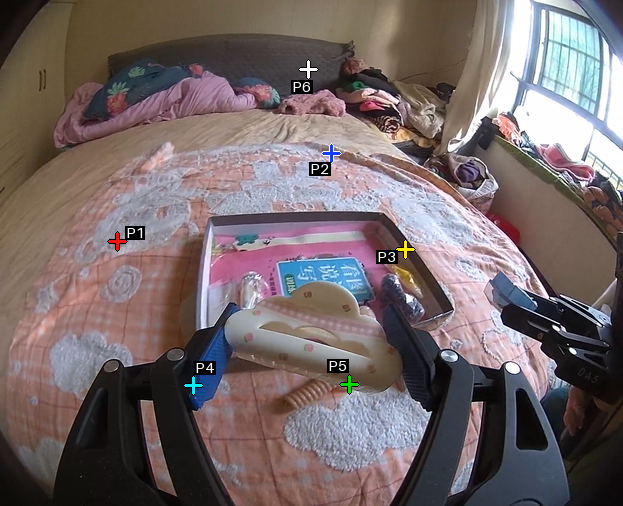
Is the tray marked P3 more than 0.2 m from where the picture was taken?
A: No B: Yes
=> B
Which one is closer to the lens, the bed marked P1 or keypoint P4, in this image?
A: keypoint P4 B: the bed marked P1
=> A
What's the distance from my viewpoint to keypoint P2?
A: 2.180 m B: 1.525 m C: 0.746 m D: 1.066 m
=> C
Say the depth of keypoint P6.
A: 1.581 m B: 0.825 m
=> A
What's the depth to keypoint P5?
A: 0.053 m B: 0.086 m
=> B
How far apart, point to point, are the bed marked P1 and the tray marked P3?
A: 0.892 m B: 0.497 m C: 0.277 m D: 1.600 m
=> B
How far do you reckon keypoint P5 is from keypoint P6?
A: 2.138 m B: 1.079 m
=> A
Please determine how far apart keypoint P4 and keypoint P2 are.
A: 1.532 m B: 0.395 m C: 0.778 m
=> C
